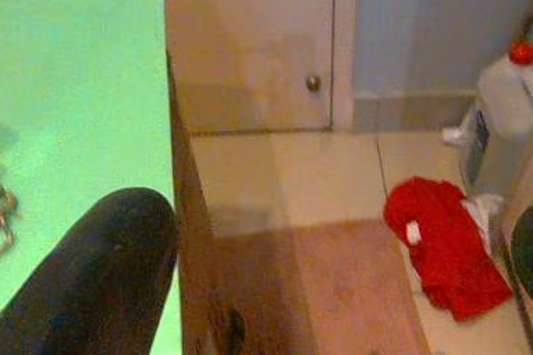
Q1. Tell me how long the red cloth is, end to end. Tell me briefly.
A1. I'd guess 257 mm.

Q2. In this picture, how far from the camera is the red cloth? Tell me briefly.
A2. Close to 896 mm.

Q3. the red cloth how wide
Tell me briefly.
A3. It measures about 121 mm.

